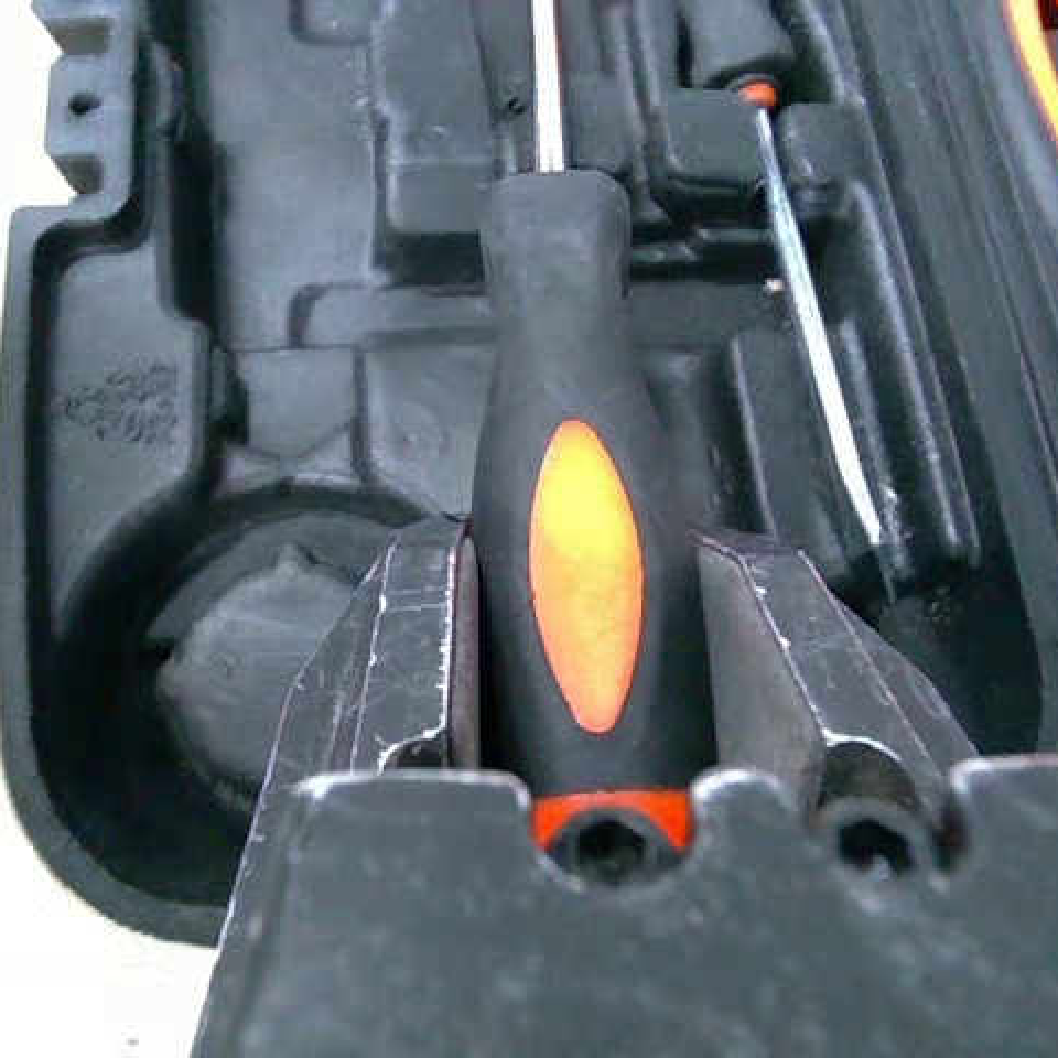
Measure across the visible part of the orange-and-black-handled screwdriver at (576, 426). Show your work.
Actual size ≈ 1.9 cm
Endpoints: (481, 436), (657, 419)
Size in pixels = √((657 - 481)² + (436 - 419)²) = 177 px
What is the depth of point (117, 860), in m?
0.096
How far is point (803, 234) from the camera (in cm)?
13.6
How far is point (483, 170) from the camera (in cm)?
13.3
